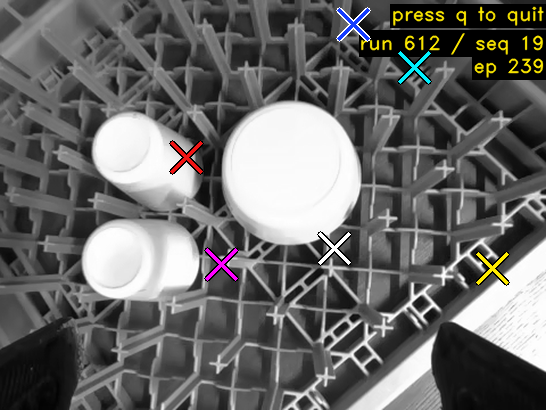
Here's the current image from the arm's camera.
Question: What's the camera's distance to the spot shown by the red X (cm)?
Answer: 31.7cm

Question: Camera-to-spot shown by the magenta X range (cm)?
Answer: 35.5cm

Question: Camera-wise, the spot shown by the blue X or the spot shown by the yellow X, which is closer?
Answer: the spot shown by the yellow X

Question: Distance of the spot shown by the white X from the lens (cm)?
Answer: 34.9cm

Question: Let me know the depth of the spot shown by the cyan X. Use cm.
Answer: 37.3cm

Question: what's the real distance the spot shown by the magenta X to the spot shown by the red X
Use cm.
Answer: 10.8cm

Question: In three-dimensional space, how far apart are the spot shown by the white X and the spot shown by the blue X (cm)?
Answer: 22.9cm

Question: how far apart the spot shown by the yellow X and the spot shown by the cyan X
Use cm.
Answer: 20.3cm

